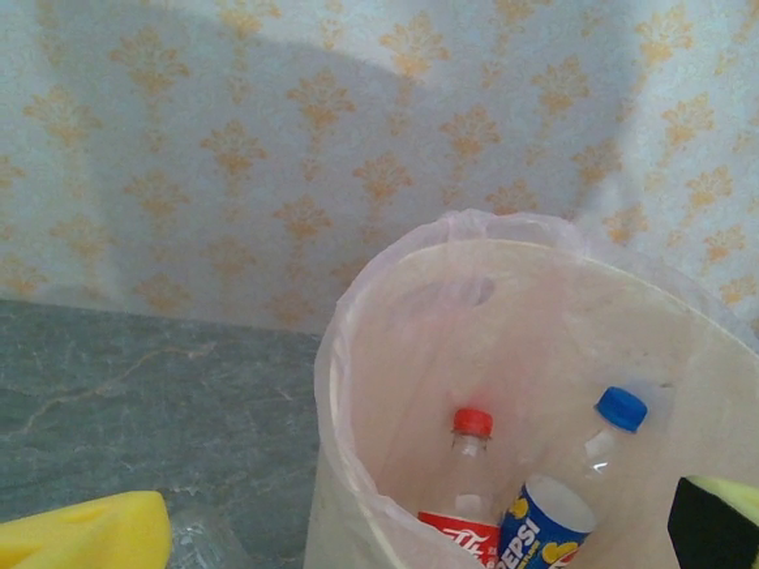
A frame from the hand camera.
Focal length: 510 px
Operator: Is the red-capped bottle at (471, 450) inside a full-height crop that spans from the image's right edge to the gripper?
Robot: Yes.
Operator: Starting at the blue-capped bottle at (621, 409) in the picture, which horizontal direction leads toward the red-capped bottle at (471, 450), right or left?
Robot: Left.
